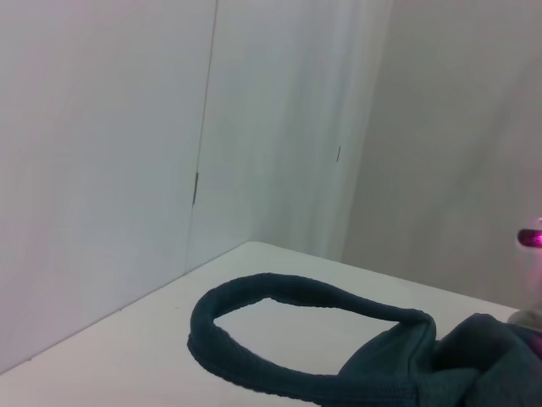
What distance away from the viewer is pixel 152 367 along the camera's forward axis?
49.5cm

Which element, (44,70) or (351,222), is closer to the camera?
(44,70)

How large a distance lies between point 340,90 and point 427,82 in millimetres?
514

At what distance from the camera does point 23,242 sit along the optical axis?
43.6 centimetres

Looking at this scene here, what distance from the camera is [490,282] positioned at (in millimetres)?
1690

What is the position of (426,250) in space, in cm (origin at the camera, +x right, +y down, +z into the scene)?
(54.0, 14.9, 173.8)

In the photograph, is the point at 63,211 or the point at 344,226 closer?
the point at 63,211

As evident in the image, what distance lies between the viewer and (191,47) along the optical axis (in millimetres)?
611

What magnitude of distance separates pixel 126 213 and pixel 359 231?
4.365 feet

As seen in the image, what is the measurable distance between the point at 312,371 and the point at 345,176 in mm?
1059

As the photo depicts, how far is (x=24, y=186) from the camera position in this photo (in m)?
0.425

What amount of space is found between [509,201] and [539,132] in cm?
22.5

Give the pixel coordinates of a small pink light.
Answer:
(531, 237)

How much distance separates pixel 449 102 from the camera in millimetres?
1646

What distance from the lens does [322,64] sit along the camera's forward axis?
109.1 cm

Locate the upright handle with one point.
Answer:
(297, 298)

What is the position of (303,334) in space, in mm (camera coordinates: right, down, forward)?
(45, 151, 609)

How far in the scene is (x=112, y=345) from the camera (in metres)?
0.521

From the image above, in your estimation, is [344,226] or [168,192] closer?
[168,192]
